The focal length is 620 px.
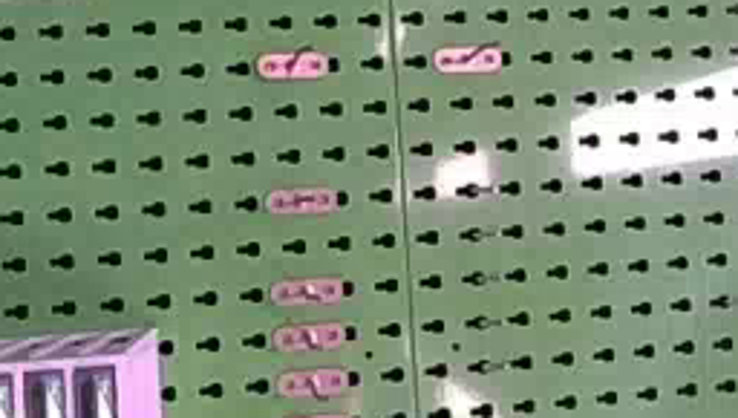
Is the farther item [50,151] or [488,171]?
[488,171]

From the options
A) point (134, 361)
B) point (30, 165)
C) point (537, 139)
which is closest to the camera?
point (134, 361)

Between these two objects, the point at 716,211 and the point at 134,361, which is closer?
the point at 134,361

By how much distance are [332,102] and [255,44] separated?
108 mm

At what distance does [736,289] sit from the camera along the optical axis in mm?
768

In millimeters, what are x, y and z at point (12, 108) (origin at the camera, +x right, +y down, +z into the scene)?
(-382, -108, 640)

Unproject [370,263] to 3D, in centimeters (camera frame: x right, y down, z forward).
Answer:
(0.1, 6.1, 69.8)

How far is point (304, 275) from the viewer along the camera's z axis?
685 millimetres

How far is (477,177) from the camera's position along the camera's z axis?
0.720m

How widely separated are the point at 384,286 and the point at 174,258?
24.0 centimetres

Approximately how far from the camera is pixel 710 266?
0.762 meters

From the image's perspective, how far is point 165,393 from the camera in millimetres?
674

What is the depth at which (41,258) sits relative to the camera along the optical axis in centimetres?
64.0

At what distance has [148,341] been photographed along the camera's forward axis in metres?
0.608

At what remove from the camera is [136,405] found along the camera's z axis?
55.5 cm

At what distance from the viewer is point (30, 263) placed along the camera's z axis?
2.092ft

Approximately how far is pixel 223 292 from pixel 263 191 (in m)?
0.119

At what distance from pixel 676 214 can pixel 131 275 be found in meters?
0.642

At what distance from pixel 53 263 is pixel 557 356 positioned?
583mm

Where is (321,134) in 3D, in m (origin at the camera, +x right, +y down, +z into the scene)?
(-0.054, -0.084, 0.693)

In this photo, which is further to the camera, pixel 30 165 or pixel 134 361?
pixel 30 165

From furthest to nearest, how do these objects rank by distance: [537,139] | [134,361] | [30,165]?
[537,139], [30,165], [134,361]

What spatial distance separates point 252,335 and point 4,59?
403mm
